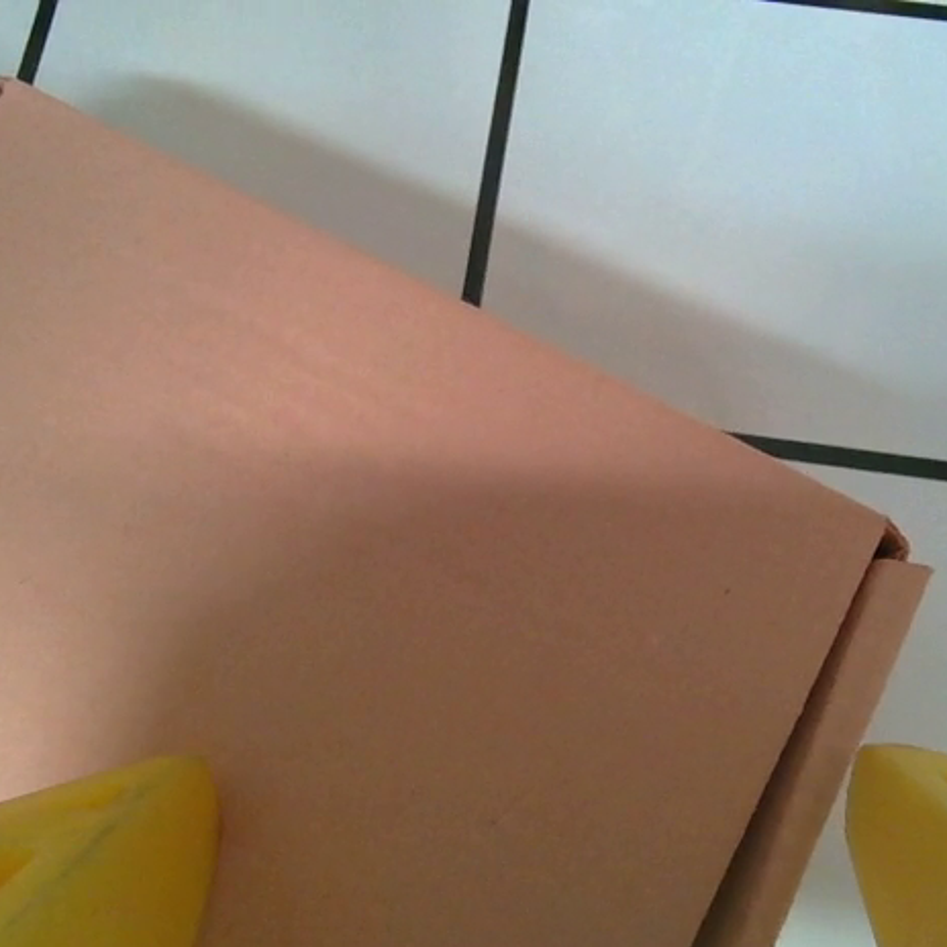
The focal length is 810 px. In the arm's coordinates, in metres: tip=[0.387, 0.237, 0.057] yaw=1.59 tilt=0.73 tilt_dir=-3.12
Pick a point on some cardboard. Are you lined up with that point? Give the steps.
Cardboard: pixel (496, 637)
Where the gripper would land if lowered straight down: (529, 794)
Offset right in the image: about -0.004 m
Offset up in the image: about 0.018 m
Image right, in the arm's axes = (cos(yaw), sin(yaw)) = (cos(1.59), sin(1.59)) = (-0.019, 1.000)
Image up, in the arm's axes = (-sin(yaw), cos(yaw)) = (-1.000, -0.019)
Move = offset right * image right + offset up * image up = -0.004 * (-0.019, 1.000) + 0.018 * (-1.000, -0.019) = (-0.018, -0.004) m
Goal = tip + move = (0.387, 0.237) + (-0.018, -0.004) = (0.369, 0.233) m
Distance to move = sqrt((-0.018)^2 + (-0.004)^2) = 0.018 m
Lined up (within 0.02 m)? 0.018 < 0.02, so yes
